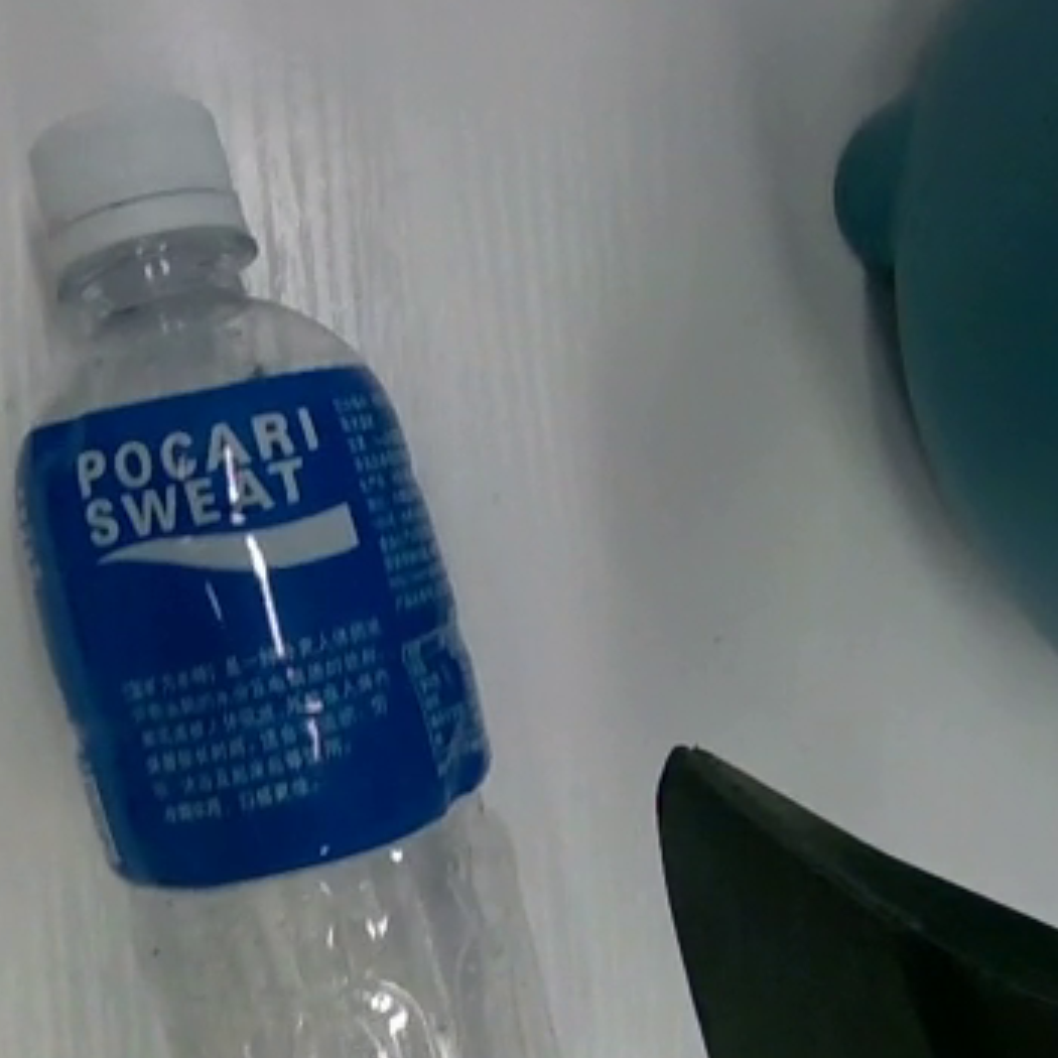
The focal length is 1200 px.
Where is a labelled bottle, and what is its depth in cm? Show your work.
Position in the image: (234, 551)
Opposite edges: (93, 794), (472, 688)
Size in the image = √((472 − 93)² + (794 − 688)²) = 394 px
Real size ≈ 5.9 cm
Depth = focal length × real size ÷ size in the image = 1200 × 5.9 ÷ 394 = 18.0 cm
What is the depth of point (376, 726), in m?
0.170
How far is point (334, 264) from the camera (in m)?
0.227
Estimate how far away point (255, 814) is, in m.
0.167
